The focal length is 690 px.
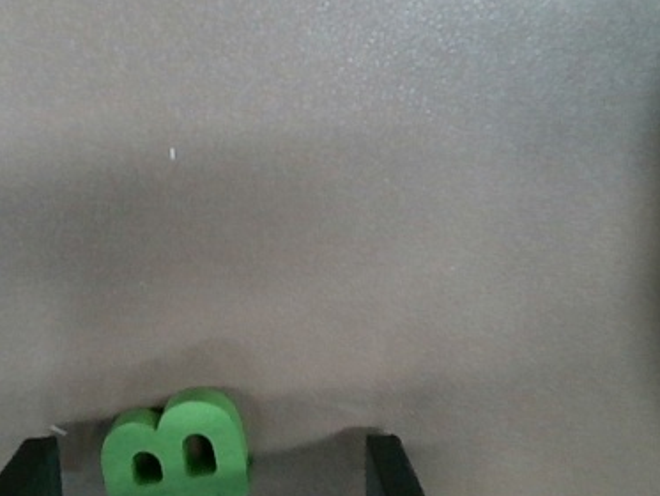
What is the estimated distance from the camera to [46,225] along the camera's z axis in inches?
5.54

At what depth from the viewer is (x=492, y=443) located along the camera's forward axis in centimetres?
16.1

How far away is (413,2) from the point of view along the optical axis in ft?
0.46

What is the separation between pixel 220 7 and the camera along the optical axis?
0.14m

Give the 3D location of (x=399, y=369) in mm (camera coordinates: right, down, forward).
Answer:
(15, 27, 155)

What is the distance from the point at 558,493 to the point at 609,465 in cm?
1.3

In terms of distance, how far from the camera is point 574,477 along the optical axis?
0.540ft

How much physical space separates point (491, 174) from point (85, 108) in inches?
3.39

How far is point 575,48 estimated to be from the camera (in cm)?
14.4

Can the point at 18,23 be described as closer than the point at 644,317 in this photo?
Yes

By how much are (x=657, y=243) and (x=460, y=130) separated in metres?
0.05

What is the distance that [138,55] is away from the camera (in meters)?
0.14

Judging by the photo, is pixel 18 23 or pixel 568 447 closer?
pixel 18 23

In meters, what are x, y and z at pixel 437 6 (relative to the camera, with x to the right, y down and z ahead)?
(0.022, -0.049, 0.140)

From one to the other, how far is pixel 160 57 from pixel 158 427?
77mm

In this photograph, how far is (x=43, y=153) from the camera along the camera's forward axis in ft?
0.45

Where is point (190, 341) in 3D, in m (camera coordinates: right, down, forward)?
(-0.031, 0.020, 0.149)

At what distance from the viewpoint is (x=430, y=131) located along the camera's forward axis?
14.5 centimetres

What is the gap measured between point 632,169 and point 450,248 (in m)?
0.04

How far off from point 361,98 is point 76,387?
0.09 metres
